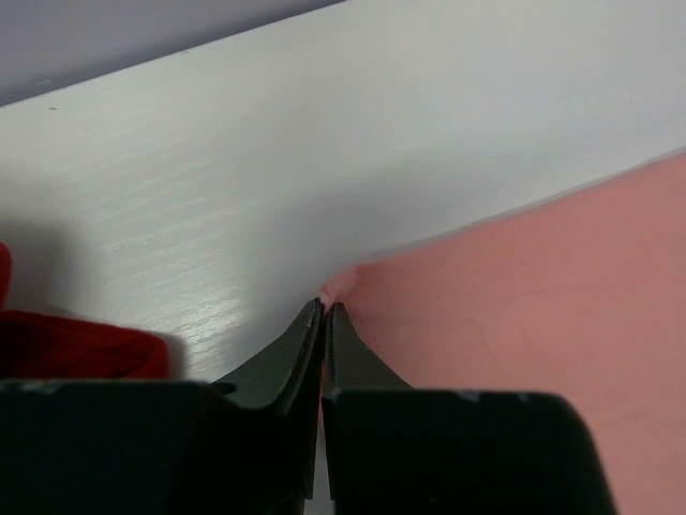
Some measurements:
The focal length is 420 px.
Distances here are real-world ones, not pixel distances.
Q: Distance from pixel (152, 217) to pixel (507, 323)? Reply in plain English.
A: Roughly 13.9 cm.
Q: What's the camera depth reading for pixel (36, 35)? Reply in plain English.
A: Looks like 13.8 cm.
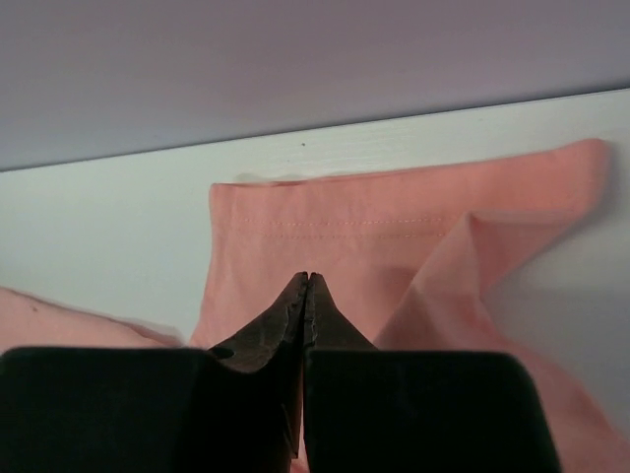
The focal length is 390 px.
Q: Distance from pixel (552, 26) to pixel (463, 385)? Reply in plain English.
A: Roughly 10.8 cm.
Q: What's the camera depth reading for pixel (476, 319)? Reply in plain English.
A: Looks like 14.2 cm.
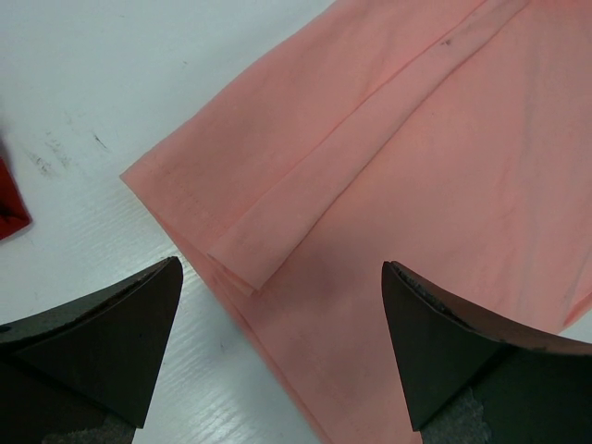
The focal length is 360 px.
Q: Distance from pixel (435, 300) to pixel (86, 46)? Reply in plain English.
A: Roughly 27.6 cm.
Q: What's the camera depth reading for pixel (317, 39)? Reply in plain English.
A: Looks like 25.6 cm.
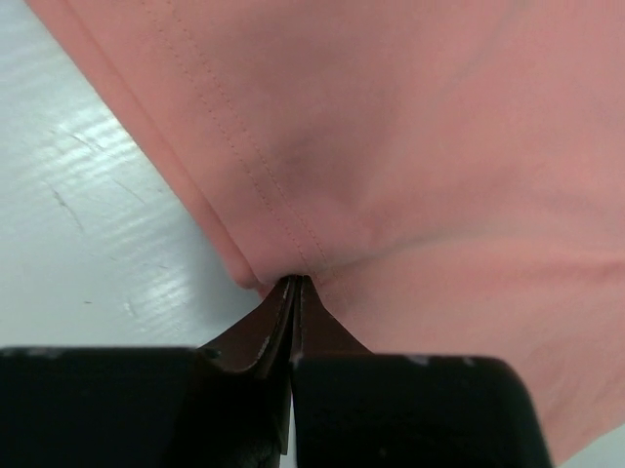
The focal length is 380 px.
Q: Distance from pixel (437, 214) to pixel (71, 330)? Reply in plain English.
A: Roughly 14.5 cm.
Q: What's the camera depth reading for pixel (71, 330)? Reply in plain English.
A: Looks like 14.1 cm.
